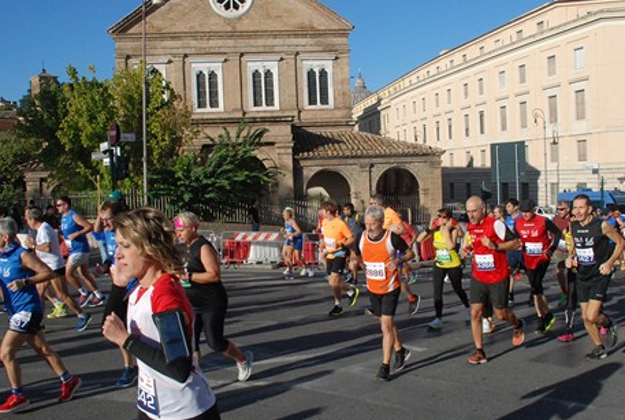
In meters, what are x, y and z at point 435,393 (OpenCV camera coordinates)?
(1.25, 1.86, 7.22)

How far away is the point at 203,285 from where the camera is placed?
24.1 ft

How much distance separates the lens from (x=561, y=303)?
12.8 m

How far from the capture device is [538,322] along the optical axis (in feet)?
36.0

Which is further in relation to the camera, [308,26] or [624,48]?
[624,48]

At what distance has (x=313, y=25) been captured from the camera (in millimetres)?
39562

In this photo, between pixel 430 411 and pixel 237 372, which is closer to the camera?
pixel 430 411

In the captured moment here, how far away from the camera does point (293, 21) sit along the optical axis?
1554 inches

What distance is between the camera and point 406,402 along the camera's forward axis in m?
6.90

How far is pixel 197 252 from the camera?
23.8 feet

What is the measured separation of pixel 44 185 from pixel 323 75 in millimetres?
16131

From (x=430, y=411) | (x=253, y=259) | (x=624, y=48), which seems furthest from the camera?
(x=624, y=48)

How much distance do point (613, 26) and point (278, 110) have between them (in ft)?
81.7

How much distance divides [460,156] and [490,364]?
5982 centimetres

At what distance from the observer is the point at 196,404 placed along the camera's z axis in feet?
11.4

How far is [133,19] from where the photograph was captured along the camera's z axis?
38.6m

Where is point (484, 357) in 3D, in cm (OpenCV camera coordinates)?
(205, 176, 847)

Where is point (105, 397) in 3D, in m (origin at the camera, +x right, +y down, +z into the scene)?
(-2.11, 1.91, 7.28)

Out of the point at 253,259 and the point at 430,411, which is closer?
the point at 430,411

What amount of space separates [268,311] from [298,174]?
73.6 ft

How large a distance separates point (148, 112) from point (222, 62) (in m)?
10.3

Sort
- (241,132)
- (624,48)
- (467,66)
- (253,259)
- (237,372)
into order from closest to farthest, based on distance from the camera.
1. (237,372)
2. (253,259)
3. (241,132)
4. (624,48)
5. (467,66)

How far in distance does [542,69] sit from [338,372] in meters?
50.6
